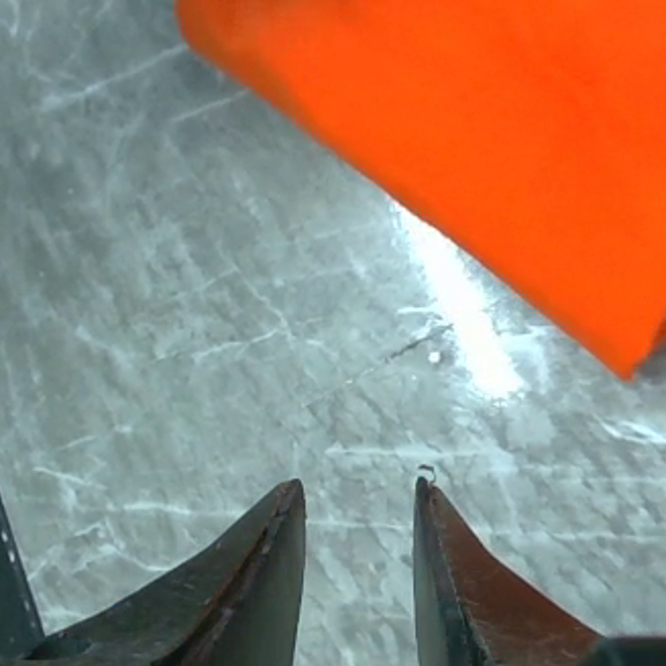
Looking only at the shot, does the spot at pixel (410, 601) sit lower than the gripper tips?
yep
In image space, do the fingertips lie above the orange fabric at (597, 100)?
nope
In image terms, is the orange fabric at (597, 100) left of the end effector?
nope
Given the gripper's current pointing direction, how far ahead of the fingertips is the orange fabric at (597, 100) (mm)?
145 mm
